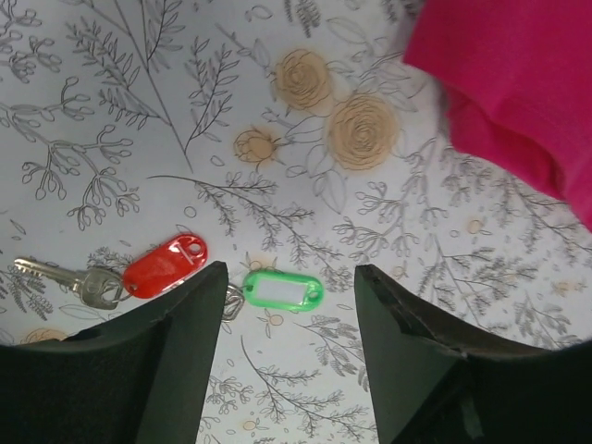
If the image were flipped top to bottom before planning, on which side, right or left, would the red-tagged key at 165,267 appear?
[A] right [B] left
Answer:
B
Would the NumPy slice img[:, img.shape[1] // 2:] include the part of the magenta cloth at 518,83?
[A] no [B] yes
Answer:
B
